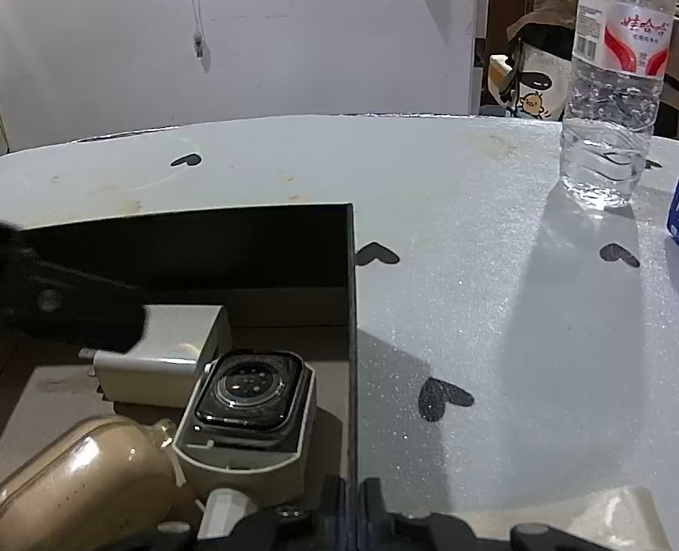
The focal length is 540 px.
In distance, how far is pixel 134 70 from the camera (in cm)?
110.2

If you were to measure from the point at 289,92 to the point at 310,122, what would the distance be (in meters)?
0.684

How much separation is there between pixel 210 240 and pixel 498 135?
1.100 feet

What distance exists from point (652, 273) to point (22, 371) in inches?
14.64

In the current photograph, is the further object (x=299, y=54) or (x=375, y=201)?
(x=299, y=54)

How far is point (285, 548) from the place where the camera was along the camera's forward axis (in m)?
0.082

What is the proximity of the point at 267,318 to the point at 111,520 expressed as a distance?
131mm

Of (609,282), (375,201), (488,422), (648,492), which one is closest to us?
(648,492)

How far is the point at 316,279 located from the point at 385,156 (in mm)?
220

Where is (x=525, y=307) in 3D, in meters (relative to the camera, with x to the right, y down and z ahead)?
(0.099, 0.015, 0.275)

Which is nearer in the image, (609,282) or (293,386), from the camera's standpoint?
(293,386)

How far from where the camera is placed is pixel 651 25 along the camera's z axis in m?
0.284

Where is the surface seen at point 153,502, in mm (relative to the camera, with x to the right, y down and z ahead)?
(-63, 74, 161)

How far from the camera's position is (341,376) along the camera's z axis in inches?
9.33

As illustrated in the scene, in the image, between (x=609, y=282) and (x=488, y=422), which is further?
(x=609, y=282)

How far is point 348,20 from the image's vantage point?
1.053m

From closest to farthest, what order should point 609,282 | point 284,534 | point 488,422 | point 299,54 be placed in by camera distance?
1. point 284,534
2. point 488,422
3. point 609,282
4. point 299,54

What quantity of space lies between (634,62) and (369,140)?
23.7cm

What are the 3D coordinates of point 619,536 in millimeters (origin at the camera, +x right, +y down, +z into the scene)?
(100, 89, 155)

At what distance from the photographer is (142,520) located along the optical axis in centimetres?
15.7

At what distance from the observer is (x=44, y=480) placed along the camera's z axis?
0.481 ft

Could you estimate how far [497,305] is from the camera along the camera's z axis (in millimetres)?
277

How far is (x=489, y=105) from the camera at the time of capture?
1237 mm
